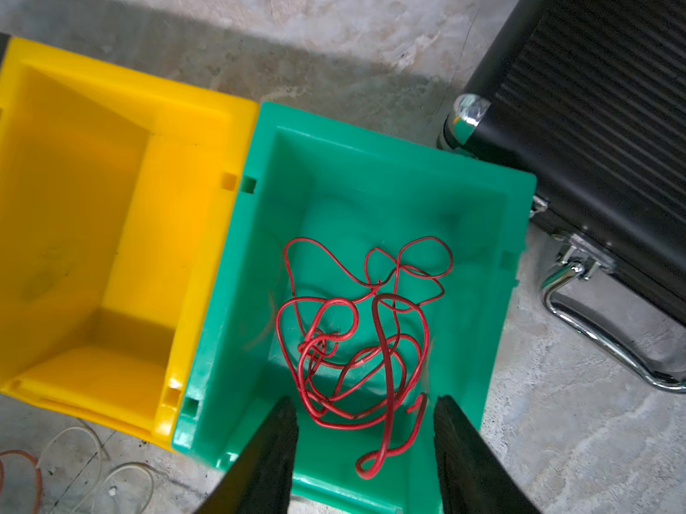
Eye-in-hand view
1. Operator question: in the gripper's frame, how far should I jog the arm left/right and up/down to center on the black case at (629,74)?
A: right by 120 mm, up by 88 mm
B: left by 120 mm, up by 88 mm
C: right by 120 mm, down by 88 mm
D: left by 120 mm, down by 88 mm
A: right by 120 mm, up by 88 mm
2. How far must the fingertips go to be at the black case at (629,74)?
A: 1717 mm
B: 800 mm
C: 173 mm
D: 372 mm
C: 173 mm
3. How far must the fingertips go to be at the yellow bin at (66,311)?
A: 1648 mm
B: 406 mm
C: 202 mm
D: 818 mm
C: 202 mm
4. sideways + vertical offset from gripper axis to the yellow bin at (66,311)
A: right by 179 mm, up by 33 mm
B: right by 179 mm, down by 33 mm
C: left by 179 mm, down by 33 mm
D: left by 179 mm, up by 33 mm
C: left by 179 mm, down by 33 mm
